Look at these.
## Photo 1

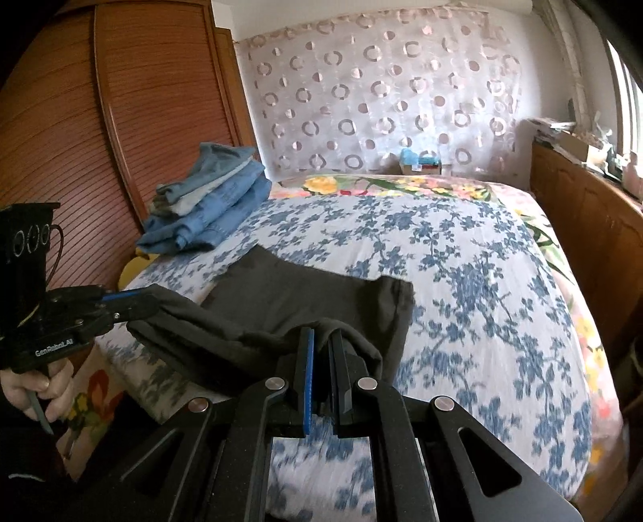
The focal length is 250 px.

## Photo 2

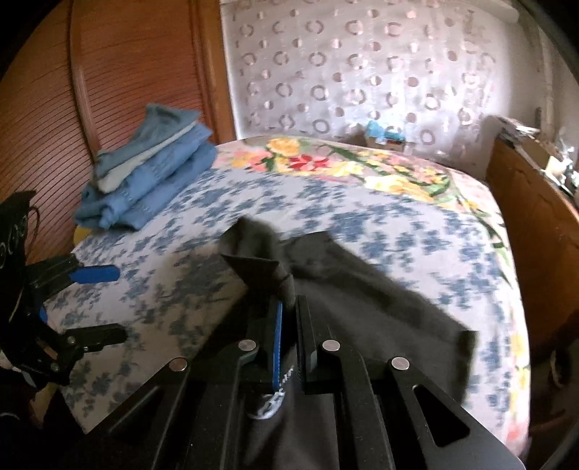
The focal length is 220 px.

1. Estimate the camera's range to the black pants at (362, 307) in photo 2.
About 15.7 centimeters.
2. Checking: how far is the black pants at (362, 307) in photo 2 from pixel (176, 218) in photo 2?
About 22.8 centimeters.
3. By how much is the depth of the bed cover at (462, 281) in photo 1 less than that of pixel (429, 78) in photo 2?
87.3 centimeters.
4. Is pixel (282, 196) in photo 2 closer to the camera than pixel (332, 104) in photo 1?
Yes.
